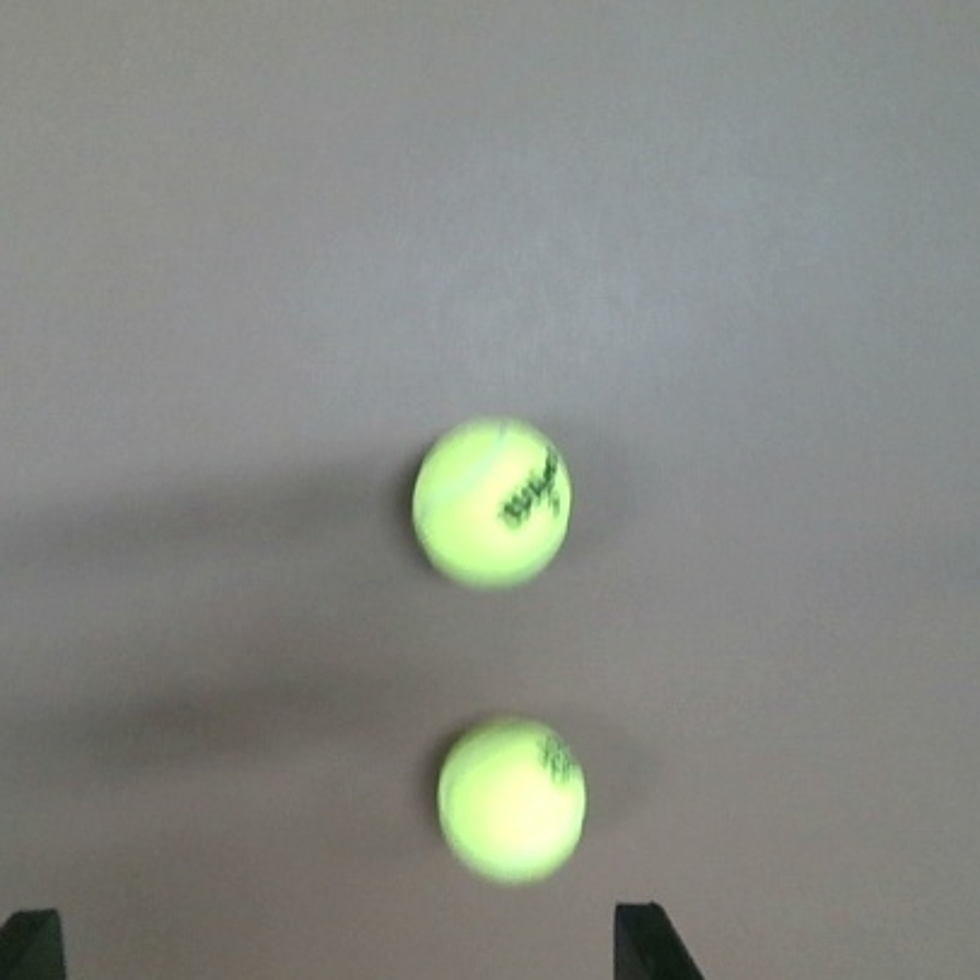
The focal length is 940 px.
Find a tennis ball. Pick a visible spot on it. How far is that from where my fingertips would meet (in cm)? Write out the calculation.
Where the fingertips would meet: pixel (340, 923), depth ≈ 16.4 cm
Tennis ball: pixel (496, 493), depth ≈ 37.7 cm
Forward = object depth − fingertip depth = 37.7 − 16.4 = 21.3 cm
Right of the fingertips ≈ 4.9 cm
Down from the fingertips ≈ -9.6 cm
Total distance = √(forward² + right² + down²) = √(21.3² + 4.9² + (-9.6)²) = 23.9 cm
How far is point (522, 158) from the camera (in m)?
0.411
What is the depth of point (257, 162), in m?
0.412
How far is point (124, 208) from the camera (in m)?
0.416
